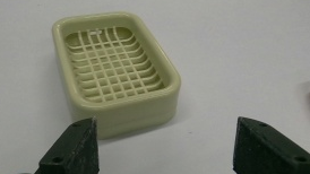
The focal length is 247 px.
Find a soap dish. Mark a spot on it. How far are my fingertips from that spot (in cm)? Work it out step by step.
Where the fingertips would meet: at (162, 137), depth ≈ 11.4 cm
Soap dish: at (117, 70), depth ≈ 21.3 cm
Forward = object depth - fingertip depth = 21.3 - 11.4 = 9.9 cm
Right of the fingertips ≈ -3.1 cm
Down from the fingertips ≈ -5.1 cm
Straight-line distance = √(forward² + right² + down²) = √(9.9² + (-3.1)² + (-5.1)²) = 11.6 cm
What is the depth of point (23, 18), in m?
0.281
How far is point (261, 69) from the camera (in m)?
0.255
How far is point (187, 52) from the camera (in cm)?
26.3
